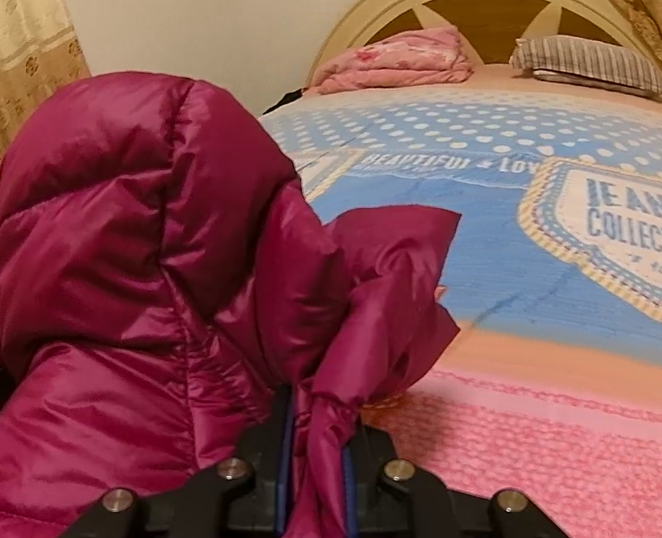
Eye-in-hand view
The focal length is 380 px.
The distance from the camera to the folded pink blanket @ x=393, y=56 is 1162 mm.
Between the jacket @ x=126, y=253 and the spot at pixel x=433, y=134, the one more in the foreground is the jacket @ x=126, y=253.
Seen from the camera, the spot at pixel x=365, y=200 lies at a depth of 456 mm.
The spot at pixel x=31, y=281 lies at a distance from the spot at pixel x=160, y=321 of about 48 mm.
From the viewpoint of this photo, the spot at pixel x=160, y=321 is 104 mm away.
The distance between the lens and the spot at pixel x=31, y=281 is 92 mm.
